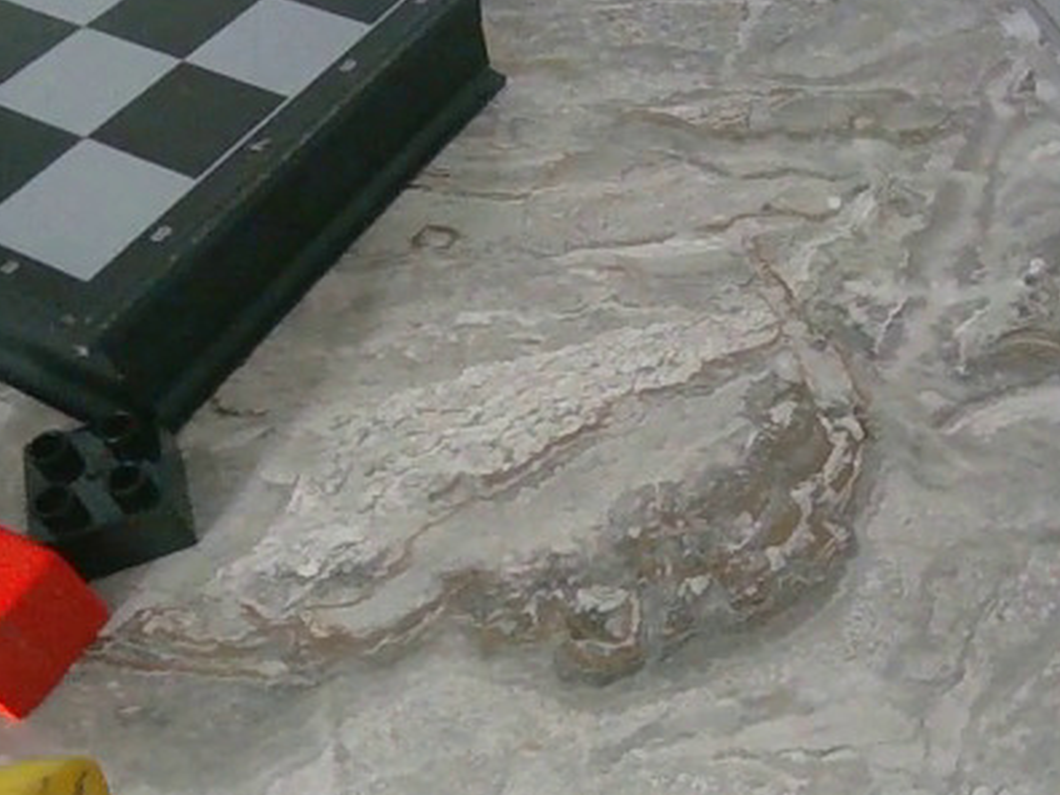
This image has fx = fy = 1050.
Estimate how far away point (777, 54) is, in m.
0.376
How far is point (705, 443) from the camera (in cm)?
27.1
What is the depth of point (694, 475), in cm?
26.5
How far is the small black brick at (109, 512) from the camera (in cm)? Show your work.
Physical size: about 3.5 cm
Edges: (92, 424), (121, 569)
Size in pixels = sqrt((121 - 92)^2 + (569 - 424)^2) = 148 px
Depth = focal length * physical size / size in pixels = 1050 * 3.5 / 148 = 24.8 cm
